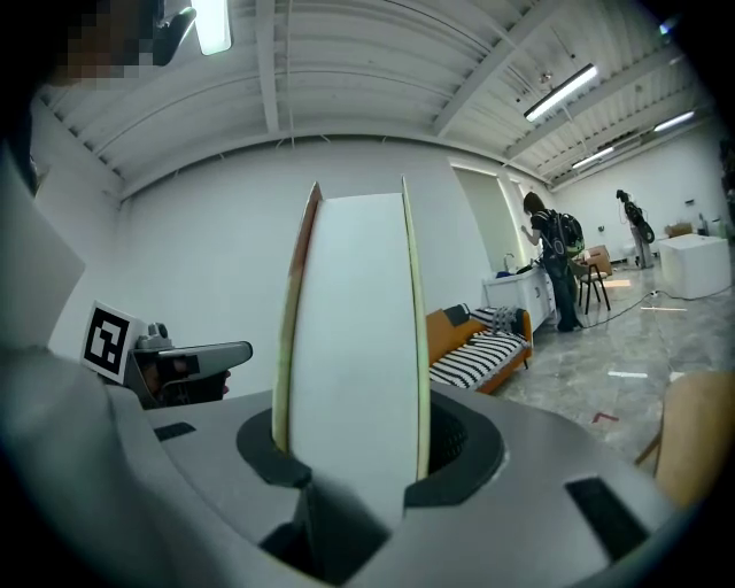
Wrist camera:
Give me the range from the camera to the point at 262,376. Measure in cm. Leave out the unit.
Answer: 113
Give me the range from the camera to the point at 479,234. Measure in cm. Leave out the unit.
Answer: 191
Give me the range from the camera to the point at 454,373. Measure in cm. Leave out the unit.
Answer: 96
Give me the range from the camera to the point at 441,294. Measure in cm. Leave out the unit.
Answer: 164
